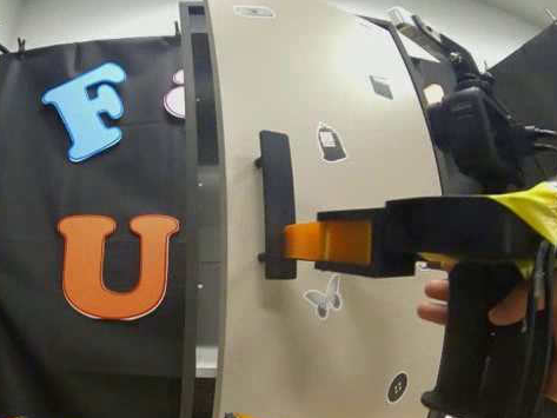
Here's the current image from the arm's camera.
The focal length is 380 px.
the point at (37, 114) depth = 36.2 inches
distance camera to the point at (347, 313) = 15.3 inches
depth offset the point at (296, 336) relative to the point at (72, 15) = -42.7 inches
